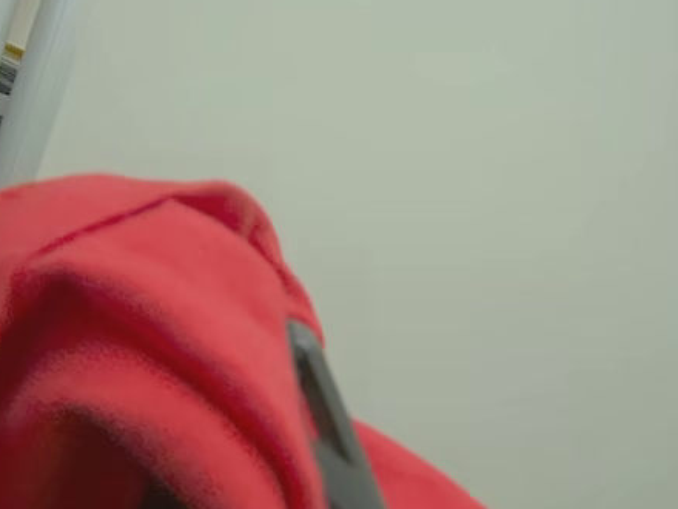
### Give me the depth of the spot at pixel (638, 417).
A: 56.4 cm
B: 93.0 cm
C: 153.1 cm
B

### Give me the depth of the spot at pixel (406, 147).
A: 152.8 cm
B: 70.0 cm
B

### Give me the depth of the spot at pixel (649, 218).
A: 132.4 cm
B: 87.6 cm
B

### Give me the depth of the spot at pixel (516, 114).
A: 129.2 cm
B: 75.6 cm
B

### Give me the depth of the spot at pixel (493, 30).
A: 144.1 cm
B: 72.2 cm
B

